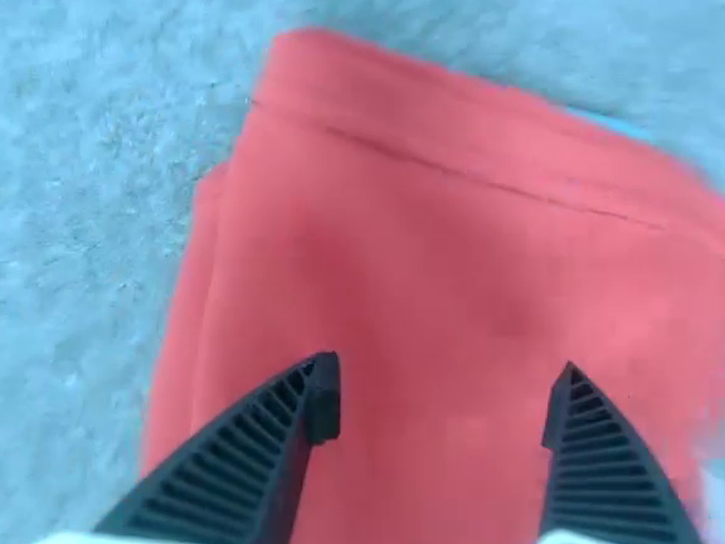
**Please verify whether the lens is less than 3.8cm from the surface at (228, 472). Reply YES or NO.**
NO

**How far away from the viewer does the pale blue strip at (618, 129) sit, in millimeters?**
192mm

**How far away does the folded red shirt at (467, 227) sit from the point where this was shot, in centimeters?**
18.3cm

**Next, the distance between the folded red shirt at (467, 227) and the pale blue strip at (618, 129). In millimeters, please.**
63mm

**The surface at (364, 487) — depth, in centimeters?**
16.5cm

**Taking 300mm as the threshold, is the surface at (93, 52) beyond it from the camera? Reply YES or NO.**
NO

